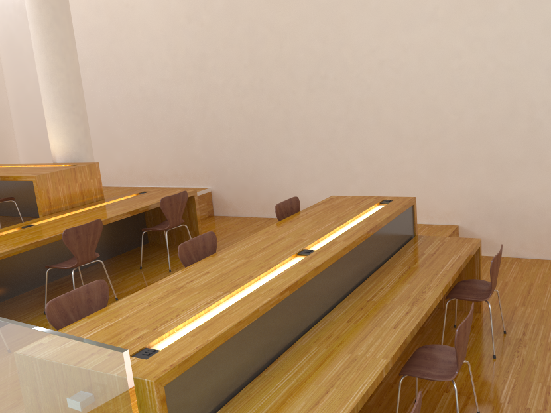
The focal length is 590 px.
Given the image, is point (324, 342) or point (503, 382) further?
point (503, 382)

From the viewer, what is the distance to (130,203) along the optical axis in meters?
5.72

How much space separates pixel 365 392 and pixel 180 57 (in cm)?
579

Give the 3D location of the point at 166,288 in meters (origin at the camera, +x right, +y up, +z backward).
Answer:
(-0.57, -0.43, -3.12)

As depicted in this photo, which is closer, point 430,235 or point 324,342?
point 324,342

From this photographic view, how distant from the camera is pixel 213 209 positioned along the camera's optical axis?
7664mm

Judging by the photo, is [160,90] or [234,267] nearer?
[234,267]

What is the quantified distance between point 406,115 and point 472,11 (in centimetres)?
118

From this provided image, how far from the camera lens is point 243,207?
24.4 feet

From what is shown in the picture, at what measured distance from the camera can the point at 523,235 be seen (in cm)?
578

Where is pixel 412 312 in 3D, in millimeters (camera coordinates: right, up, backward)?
(767, -595, -3271)

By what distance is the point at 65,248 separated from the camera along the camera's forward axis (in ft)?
18.5

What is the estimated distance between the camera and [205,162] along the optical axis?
7.57 metres

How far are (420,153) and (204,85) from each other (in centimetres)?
283

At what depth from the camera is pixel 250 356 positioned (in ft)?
8.87

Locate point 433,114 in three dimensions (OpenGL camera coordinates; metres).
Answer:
(1.61, 0.94, -5.97)

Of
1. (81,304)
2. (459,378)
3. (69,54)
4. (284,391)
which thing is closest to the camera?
(284,391)

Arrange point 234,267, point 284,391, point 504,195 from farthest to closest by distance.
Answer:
point 504,195
point 234,267
point 284,391

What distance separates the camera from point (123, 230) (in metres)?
6.26

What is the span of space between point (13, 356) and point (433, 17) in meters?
4.92

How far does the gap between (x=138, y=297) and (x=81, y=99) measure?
3937mm

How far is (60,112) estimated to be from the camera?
6227mm

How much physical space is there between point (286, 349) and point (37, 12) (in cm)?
474
